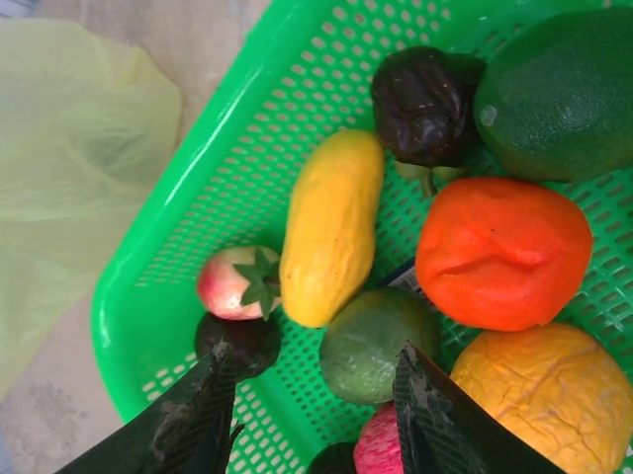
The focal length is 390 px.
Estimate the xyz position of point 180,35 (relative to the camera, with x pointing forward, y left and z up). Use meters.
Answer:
(0.320, 0.111, 0.165)

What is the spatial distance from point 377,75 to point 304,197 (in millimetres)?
73

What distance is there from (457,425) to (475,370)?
5.13 inches

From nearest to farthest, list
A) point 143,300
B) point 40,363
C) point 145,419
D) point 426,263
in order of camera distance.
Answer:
point 145,419, point 426,263, point 143,300, point 40,363

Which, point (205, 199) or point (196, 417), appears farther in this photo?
point (205, 199)

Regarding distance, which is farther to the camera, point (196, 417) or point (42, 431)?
point (42, 431)

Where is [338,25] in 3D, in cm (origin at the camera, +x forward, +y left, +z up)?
(17.0, -1.1, 9.2)

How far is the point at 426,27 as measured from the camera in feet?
0.642

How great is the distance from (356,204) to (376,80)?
0.064 metres

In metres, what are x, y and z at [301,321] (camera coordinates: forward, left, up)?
(0.238, 0.008, -0.053)

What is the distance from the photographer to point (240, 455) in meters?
0.280

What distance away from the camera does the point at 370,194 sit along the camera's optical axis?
0.708 feet

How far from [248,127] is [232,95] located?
19mm

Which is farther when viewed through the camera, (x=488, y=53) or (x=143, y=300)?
(x=143, y=300)

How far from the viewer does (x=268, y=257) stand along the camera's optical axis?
26.3cm

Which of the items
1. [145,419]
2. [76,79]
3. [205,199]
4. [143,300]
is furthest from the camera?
[76,79]

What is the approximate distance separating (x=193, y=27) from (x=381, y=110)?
0.682 feet

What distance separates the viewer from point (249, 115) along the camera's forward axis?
0.618ft

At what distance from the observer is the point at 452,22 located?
0.201m

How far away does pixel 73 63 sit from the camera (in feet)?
1.297

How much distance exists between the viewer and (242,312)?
9.93 inches

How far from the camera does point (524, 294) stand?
0.504 feet

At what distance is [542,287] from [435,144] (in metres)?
0.077
